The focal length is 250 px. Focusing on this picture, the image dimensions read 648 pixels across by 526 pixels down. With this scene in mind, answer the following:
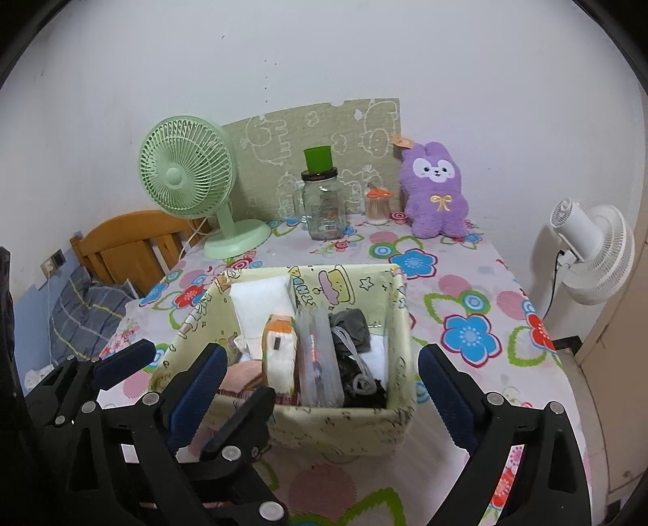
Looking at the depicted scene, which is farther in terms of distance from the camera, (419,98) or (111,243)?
(111,243)

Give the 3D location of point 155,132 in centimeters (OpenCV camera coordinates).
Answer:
(-30.4, -26.3, 32.3)

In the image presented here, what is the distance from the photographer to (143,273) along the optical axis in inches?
32.08

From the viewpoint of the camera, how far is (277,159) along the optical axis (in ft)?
1.813

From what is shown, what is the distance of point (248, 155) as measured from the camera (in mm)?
552

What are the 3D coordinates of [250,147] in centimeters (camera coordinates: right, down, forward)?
(-17.8, -32.1, 54.0)

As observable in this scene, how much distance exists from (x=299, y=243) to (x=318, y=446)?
1.332ft

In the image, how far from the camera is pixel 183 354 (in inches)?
7.44

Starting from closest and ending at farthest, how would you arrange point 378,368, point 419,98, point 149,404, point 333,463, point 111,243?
point 149,404 → point 333,463 → point 378,368 → point 419,98 → point 111,243

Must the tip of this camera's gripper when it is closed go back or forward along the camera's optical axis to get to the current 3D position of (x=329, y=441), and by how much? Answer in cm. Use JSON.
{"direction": "forward", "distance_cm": 2.0}

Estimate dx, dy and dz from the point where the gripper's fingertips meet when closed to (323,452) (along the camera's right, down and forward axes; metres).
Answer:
(0.000, 0.114, 0.047)

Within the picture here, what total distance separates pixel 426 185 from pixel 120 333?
0.647 m

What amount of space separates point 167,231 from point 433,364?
81.2 cm

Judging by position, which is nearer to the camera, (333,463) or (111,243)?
(333,463)

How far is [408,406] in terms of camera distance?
0.118m

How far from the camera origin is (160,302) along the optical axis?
0.414 m

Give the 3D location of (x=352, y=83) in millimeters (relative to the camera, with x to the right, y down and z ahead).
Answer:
(67, -423, 421)

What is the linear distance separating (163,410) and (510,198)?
74.3 cm

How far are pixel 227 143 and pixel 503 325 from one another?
19.98 inches

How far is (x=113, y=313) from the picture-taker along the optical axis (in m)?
0.687

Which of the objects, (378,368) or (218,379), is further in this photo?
(378,368)

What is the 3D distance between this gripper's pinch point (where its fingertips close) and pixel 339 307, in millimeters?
132

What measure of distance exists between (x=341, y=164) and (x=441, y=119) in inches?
10.44

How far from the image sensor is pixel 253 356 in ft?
0.858

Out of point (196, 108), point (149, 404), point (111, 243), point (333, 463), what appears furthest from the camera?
point (111, 243)

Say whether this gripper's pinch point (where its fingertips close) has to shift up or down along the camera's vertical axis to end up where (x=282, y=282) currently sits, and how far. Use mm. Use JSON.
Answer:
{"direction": "up", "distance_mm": 31}

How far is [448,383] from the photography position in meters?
0.079
